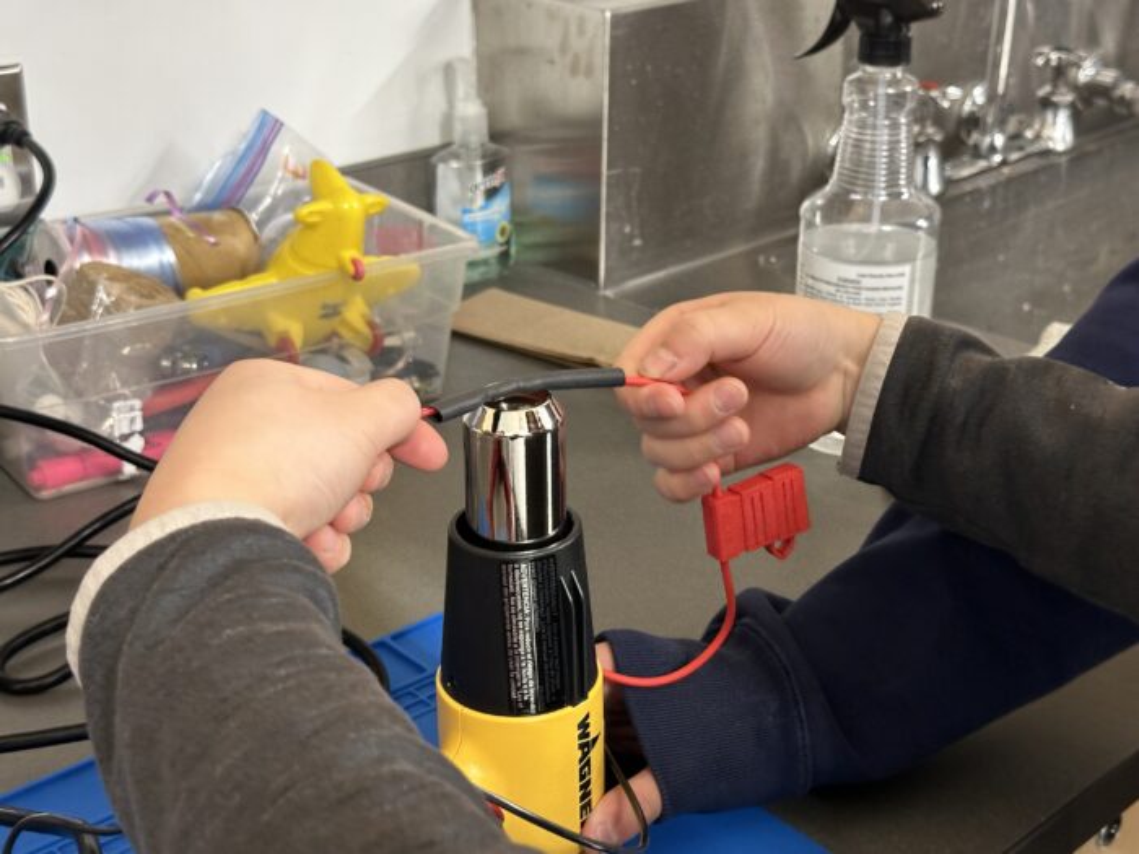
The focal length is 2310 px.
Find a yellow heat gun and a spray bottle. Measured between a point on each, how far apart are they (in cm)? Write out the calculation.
Yellow heat gun: at (521, 627), depth ~ 96.9 cm
Spray bottle: at (474, 178), depth ~ 158.1 cm
Offset across the image ~ 25.8 cm
Depth offset = 158.1 - 96.9 = 61.2 cm
Straight-line distance = sqrt(offset across the image**2 + depth offset**2) = sqrt(25.8**2 + 61.2**2) = 66.4 cm
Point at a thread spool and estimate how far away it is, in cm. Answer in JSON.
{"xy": [152, 248], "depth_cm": 136.7}
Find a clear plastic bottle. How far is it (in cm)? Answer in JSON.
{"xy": [871, 212], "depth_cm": 148.9}
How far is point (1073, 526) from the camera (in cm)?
107.7
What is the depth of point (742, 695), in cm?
108.0
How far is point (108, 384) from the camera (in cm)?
127.7
